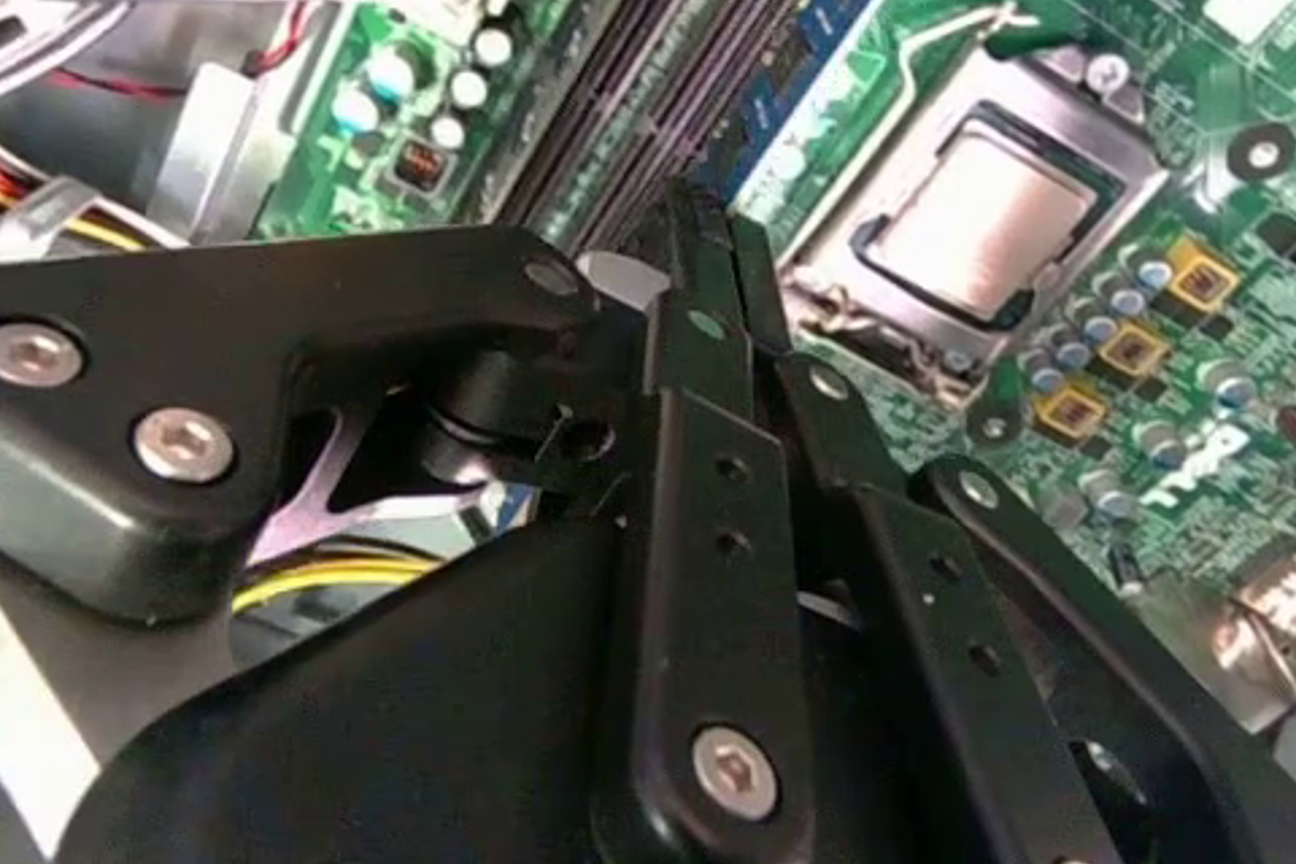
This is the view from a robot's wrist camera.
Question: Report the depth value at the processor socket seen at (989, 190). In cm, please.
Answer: 19.6 cm.

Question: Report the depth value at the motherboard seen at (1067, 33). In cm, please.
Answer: 18.5 cm.

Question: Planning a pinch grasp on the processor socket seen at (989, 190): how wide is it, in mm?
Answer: 65 mm.

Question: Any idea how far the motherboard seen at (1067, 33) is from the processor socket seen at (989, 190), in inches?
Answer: 1.2 in.

